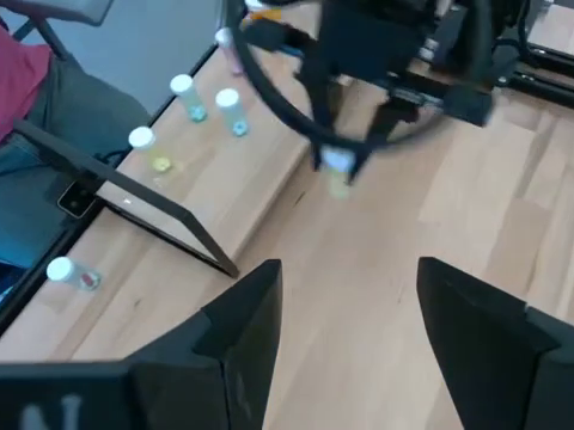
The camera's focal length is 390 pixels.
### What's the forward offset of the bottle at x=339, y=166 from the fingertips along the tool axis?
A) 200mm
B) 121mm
A

